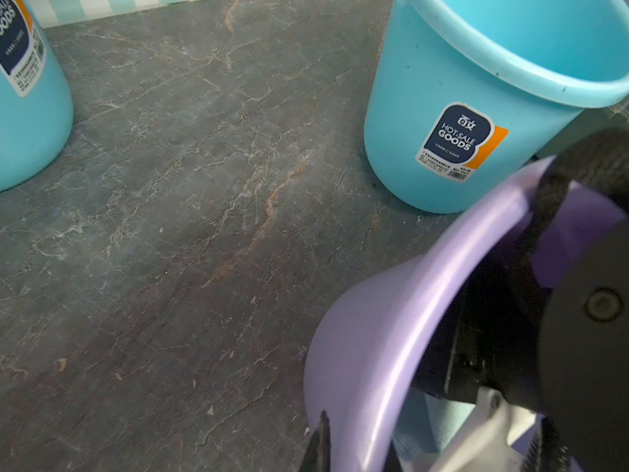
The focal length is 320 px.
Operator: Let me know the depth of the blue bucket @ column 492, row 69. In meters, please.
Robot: 0.198 meters
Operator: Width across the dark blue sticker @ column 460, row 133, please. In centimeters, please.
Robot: 3.8 centimeters
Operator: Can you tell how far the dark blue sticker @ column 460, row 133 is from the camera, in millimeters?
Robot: 258 millimeters
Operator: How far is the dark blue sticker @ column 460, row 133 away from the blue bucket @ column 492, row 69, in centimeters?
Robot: 6.1 centimeters
